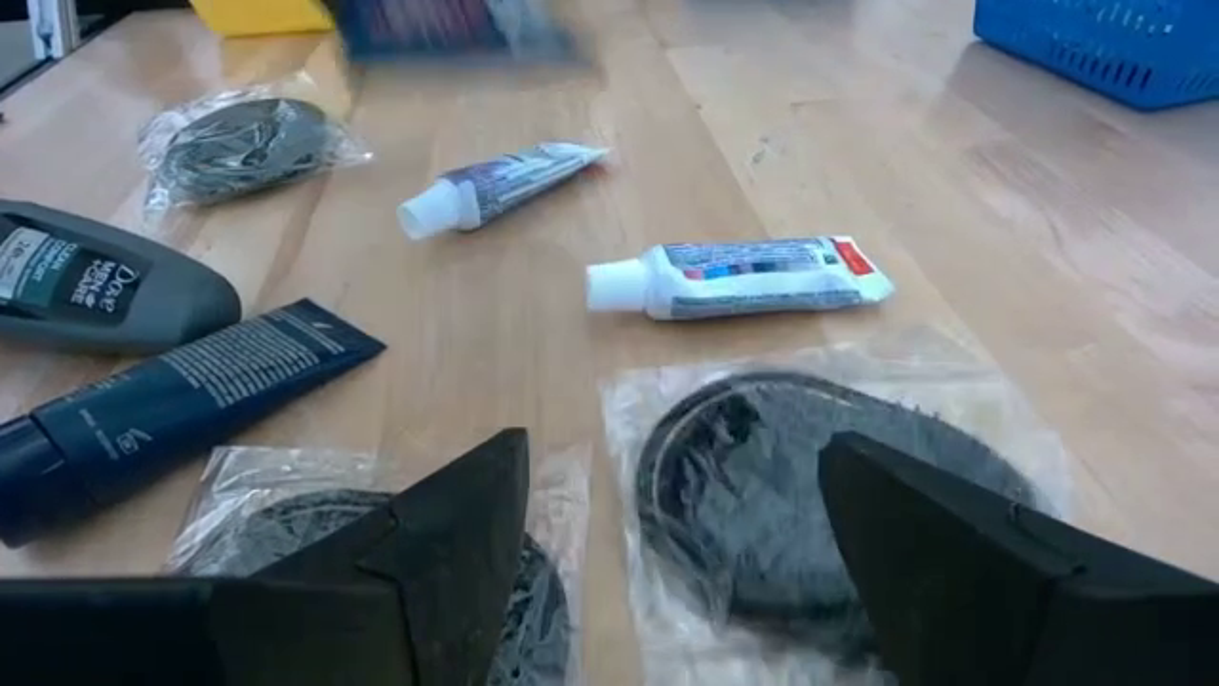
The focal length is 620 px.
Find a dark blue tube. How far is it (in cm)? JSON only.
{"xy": [107, 437], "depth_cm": 15.7}
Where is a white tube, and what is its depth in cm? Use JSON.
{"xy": [692, 282], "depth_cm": 19.9}
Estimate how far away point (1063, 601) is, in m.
0.056
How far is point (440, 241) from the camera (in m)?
0.253
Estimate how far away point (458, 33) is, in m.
0.432
